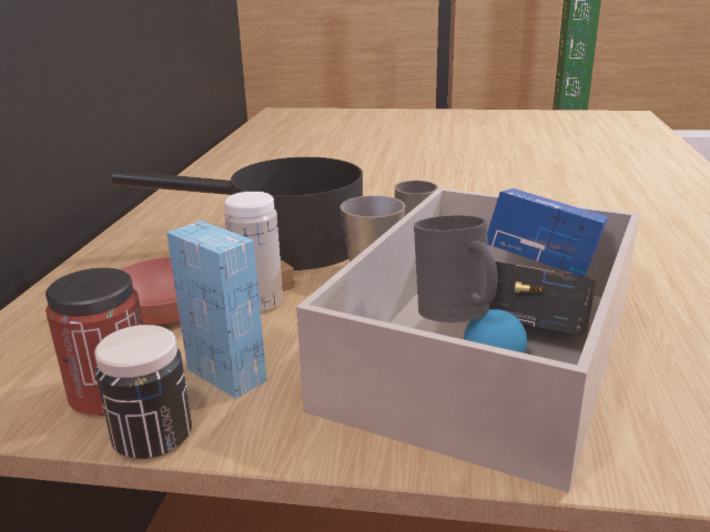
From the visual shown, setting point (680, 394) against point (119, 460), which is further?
point (680, 394)

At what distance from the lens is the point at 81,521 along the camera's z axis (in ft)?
4.01

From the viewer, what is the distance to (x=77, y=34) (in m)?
1.14

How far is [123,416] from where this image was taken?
0.59 m

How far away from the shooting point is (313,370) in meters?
0.64

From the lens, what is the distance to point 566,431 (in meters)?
0.54

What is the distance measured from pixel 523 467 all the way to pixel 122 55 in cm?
110.2

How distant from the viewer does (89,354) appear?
63.8 cm

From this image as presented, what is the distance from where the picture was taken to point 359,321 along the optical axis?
595 millimetres

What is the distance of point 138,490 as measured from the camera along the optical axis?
1444 millimetres

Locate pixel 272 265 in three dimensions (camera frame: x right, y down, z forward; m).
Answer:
(-0.104, -0.001, 0.839)

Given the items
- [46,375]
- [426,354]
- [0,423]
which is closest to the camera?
[426,354]

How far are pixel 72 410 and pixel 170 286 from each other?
258mm

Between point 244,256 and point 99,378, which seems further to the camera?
point 244,256

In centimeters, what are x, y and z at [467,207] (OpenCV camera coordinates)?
(15.3, -7.9, 91.1)

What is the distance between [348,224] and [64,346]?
1.289 feet

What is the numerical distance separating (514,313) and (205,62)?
4.128 feet

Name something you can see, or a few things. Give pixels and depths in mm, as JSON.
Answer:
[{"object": "jar", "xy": [85, 324], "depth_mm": 624}, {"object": "box", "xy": [219, 306], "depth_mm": 655}, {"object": "pot", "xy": [297, 215], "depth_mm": 939}]
